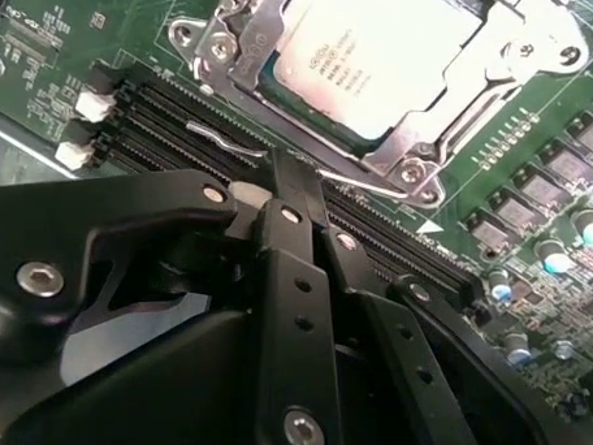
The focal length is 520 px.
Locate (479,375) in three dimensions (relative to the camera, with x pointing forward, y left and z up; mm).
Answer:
(107, -36, -31)

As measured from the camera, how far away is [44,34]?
6.25 inches

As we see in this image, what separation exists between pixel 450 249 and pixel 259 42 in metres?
0.098

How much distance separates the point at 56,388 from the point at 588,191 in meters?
0.163

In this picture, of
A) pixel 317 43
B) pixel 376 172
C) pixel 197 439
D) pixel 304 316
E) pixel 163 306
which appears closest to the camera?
pixel 197 439

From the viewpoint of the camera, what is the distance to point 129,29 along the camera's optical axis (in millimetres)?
155

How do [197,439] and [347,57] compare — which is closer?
[197,439]

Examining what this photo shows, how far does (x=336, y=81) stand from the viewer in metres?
0.150

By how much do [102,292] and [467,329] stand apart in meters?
0.080

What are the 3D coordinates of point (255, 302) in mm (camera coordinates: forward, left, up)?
(91, 7, -14)

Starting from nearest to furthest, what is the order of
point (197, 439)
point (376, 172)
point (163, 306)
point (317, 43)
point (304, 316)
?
point (197, 439), point (304, 316), point (163, 306), point (317, 43), point (376, 172)

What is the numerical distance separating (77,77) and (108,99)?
2.1 cm

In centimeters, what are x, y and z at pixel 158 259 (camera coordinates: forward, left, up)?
(10.7, 2.9, -0.8)

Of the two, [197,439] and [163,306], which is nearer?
[197,439]

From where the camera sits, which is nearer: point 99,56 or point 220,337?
point 220,337

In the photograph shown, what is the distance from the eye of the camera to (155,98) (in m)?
0.162

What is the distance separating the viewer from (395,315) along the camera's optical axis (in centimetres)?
10.4

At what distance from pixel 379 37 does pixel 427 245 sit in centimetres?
7.8

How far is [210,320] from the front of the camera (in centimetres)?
8.7

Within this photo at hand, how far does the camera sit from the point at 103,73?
0.145 meters

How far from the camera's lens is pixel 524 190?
163 mm

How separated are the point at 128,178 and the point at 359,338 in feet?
0.182

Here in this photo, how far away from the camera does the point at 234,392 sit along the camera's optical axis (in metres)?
0.075
